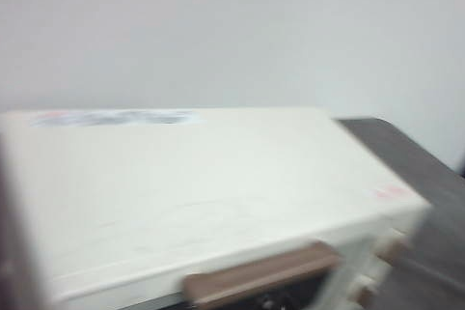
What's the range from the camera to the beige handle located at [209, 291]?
30.2 centimetres
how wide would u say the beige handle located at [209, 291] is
2.4 centimetres
